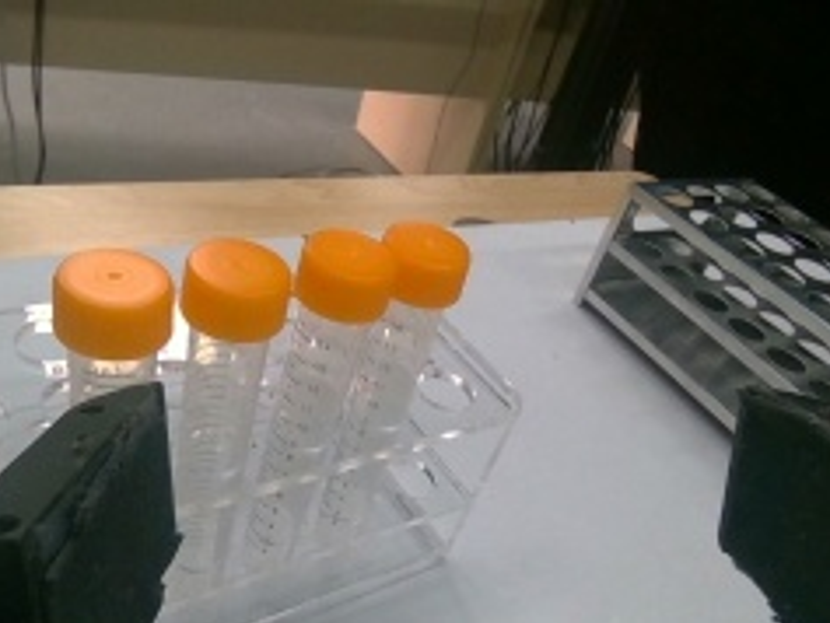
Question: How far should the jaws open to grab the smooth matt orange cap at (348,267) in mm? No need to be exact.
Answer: 20

